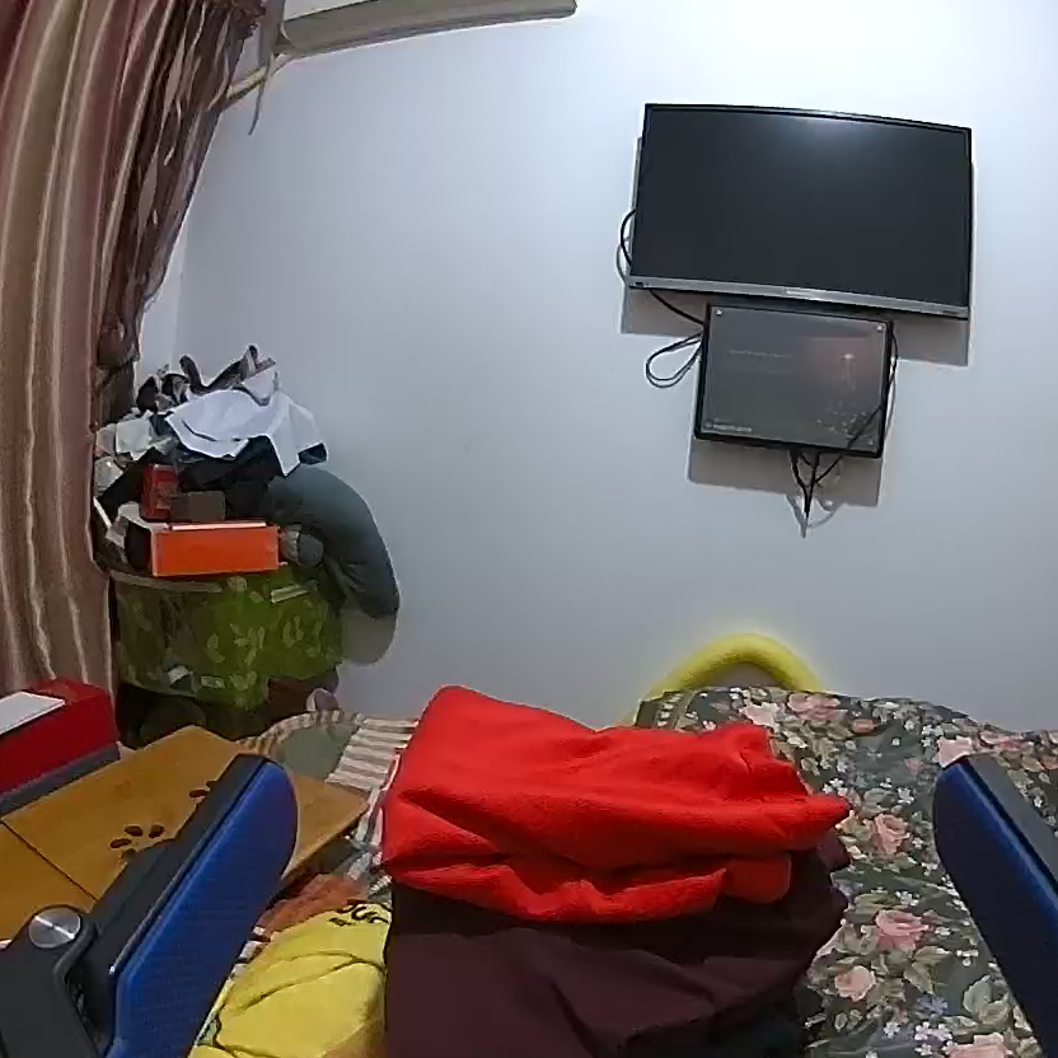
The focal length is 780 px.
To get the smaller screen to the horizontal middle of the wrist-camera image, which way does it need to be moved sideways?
left
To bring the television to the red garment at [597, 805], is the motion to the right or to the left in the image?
left
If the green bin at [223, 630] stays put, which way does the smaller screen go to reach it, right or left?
left
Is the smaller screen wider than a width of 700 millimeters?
no
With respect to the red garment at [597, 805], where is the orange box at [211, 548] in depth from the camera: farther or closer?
farther
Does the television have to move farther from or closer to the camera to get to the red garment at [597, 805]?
closer
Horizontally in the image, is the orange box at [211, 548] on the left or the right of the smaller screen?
left
